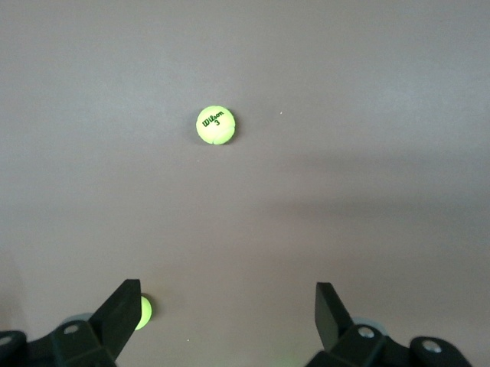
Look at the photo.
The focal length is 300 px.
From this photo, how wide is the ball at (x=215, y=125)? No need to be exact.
7 centimeters

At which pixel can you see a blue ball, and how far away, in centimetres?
I don't see any blue ball in this image.

